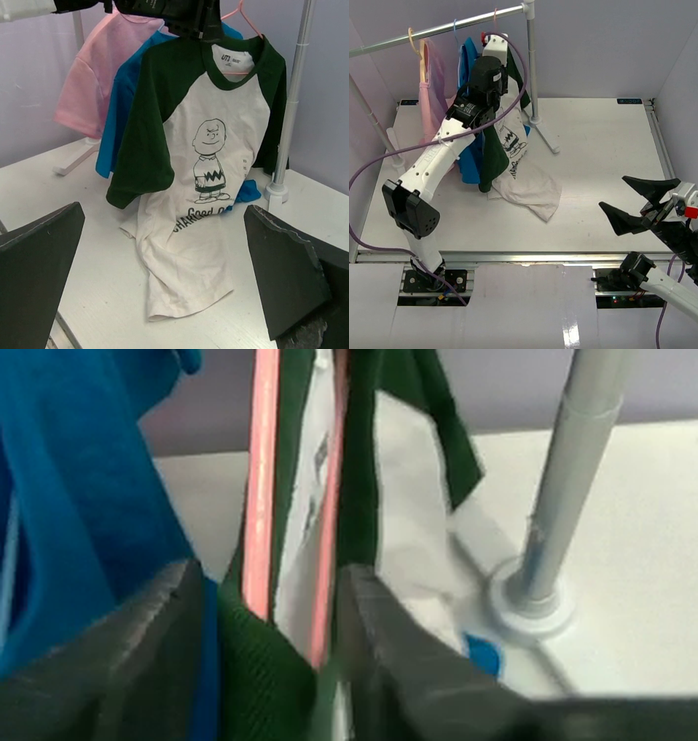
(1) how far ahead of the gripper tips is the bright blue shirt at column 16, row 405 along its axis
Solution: 91 mm
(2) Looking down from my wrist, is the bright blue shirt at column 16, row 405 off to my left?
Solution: yes
